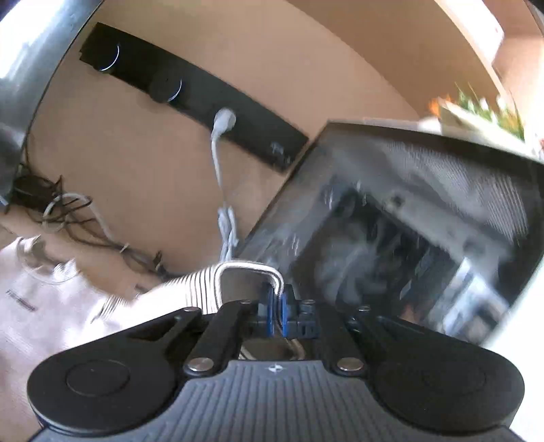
| point (238, 177)/point (322, 231) farther from lens | point (238, 177) |
| camera proximity point (112, 45) vs point (356, 312) | point (356, 312) |
| point-to-point distance point (103, 94)–point (160, 147) | 16.0 cm |
| lens-to-point (247, 212) distance | 47.8 cm |
| distance camera to point (103, 94) | 33.4 cm |
| true distance point (247, 212) to point (322, 231) | 23.2 cm |
